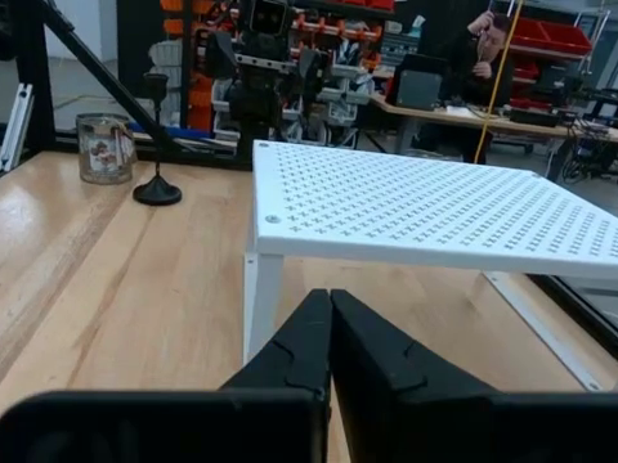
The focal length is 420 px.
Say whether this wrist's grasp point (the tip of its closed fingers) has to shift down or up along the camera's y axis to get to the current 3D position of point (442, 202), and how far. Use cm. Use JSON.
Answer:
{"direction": "up", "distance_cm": 4.3}

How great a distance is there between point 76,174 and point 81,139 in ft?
0.218

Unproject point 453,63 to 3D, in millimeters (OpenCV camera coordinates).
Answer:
(846, -986, 2498)

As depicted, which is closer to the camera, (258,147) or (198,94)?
(258,147)

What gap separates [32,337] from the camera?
32.8 centimetres

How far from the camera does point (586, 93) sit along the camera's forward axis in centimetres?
421.2

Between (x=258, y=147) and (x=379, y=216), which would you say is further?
(x=258, y=147)

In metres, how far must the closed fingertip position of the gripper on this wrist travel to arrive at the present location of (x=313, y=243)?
0.146

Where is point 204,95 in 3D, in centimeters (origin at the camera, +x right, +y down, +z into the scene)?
(-66.6, -85.8, 261.2)

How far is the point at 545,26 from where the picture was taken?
4062 millimetres

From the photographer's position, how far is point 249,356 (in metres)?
0.299

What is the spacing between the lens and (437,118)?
236.7 centimetres

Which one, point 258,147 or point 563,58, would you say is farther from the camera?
point 563,58

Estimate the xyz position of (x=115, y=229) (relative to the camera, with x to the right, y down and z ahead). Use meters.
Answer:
(-0.240, -0.002, 0.504)

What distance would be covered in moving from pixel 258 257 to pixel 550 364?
0.323m

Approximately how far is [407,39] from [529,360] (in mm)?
5128

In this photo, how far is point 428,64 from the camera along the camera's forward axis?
2.315m

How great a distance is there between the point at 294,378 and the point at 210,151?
2.469ft

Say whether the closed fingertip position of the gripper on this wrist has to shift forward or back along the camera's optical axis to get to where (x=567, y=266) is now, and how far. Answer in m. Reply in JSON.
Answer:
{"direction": "forward", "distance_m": 0.182}

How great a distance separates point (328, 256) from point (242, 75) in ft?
1.359

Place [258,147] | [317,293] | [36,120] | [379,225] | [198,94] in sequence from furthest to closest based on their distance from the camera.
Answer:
[198,94] > [36,120] > [258,147] > [379,225] > [317,293]

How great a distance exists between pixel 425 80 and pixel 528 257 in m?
2.274

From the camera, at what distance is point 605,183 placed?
4.044 m

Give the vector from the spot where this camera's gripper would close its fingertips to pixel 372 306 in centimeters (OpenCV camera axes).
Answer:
(6.2, 6.1, 34.1)

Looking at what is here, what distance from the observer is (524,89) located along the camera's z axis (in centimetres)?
412.8

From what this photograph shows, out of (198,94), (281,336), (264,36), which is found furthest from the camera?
(198,94)

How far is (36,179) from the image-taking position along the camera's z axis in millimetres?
598
